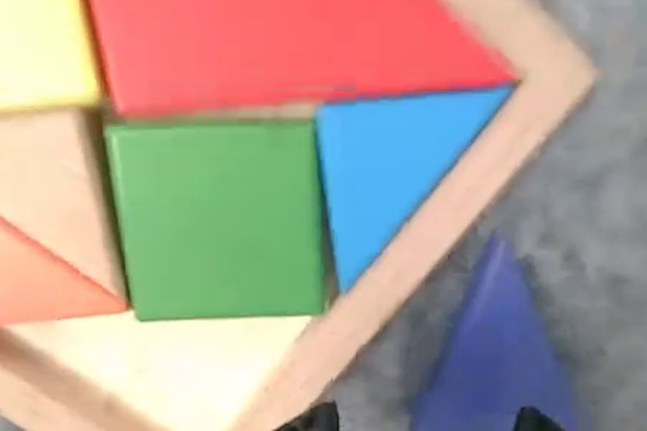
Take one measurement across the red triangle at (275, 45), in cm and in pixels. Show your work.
Physical size ≈ 6.4 cm
Edges: (98, 45), (483, 45)
Size in the image = 483 - 98 = 385 px
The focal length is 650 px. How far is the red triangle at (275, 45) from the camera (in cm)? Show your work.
Distance from the camera = focal length · physical size / size in the image = 650 · 6.4 / 385 = 10.8 cm
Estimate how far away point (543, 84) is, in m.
0.115
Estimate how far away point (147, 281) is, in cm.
12.1
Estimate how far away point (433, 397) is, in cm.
14.1
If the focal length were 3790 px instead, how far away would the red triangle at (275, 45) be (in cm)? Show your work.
Distance from the camera = focal length · physical size / size in the image = 3790 · 6.4 / 385 = 63.0 cm
